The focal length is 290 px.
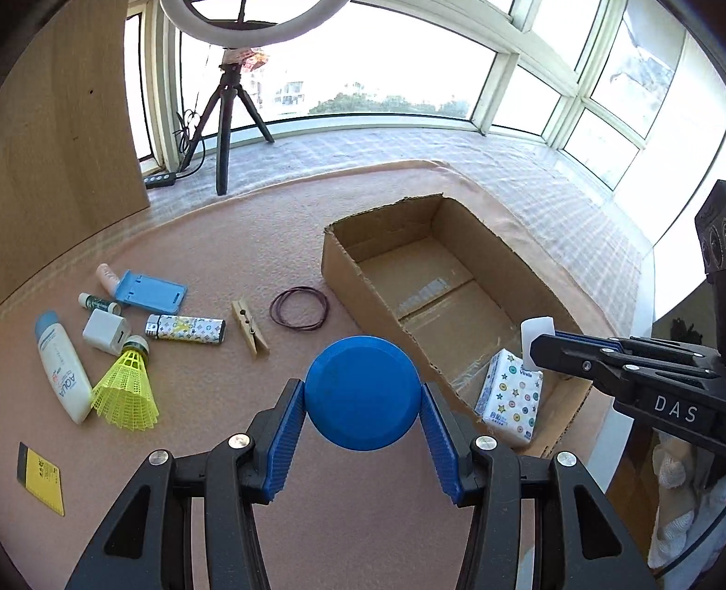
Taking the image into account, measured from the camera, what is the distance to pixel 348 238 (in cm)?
26.8

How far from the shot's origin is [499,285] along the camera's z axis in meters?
0.298

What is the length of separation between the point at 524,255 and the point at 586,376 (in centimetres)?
33.3

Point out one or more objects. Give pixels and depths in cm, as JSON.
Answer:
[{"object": "table", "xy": [199, 409], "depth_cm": 18.7}, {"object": "blue disc", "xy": [362, 392], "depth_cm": 10.8}]

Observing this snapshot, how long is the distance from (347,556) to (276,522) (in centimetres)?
5.8

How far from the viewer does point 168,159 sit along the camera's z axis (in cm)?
35.1

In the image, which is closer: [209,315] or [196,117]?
[209,315]

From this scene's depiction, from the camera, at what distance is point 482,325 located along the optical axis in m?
0.284

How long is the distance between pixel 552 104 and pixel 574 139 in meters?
0.243

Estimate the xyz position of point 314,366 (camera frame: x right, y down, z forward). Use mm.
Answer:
(-20, 29, 113)

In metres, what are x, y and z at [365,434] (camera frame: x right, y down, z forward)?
(0.001, 0.054, 0.102)

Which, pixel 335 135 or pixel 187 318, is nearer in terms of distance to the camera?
pixel 187 318

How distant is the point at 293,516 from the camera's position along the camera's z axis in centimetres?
15.3

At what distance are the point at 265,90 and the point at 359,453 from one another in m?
0.603

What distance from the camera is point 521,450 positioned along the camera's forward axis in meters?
0.186

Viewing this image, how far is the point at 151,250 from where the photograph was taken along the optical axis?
27.0 cm

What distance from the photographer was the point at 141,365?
173 mm
